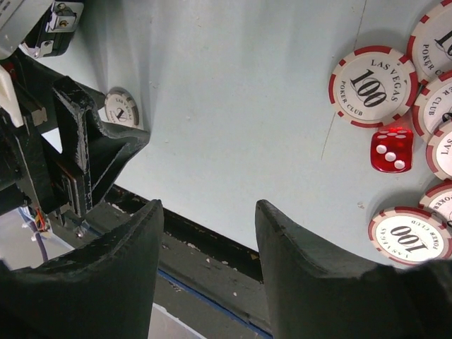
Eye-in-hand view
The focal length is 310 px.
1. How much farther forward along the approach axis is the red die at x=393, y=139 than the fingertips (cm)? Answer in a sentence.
It's 2 cm.
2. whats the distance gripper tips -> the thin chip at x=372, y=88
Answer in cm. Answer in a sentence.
That's about 10 cm.
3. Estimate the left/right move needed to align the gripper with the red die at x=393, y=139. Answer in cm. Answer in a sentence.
My estimate is 9 cm to the right.
